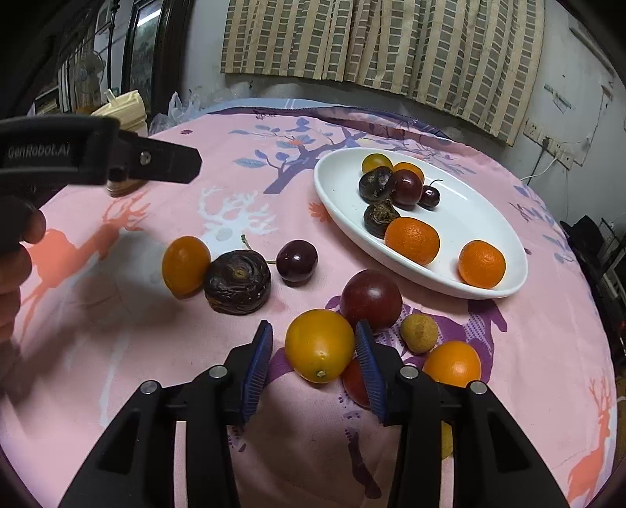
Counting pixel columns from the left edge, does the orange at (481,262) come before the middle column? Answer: No.
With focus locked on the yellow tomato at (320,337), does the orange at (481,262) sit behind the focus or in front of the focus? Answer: Behind the focus.
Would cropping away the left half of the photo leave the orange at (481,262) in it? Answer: Yes.
